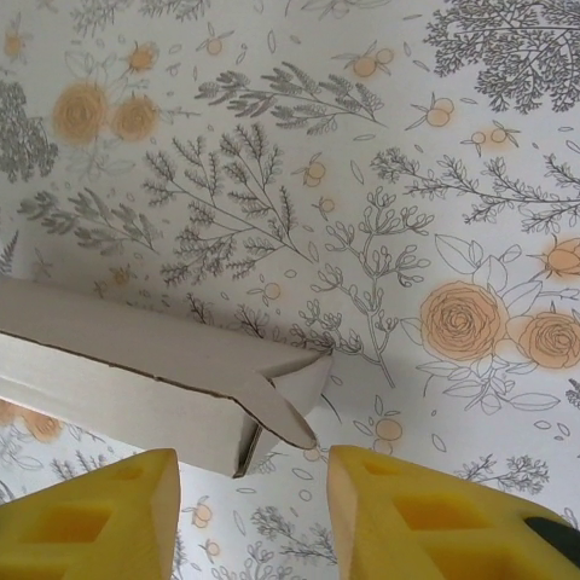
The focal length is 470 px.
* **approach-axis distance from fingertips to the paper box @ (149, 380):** 0.037 m
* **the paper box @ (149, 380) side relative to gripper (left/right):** Left
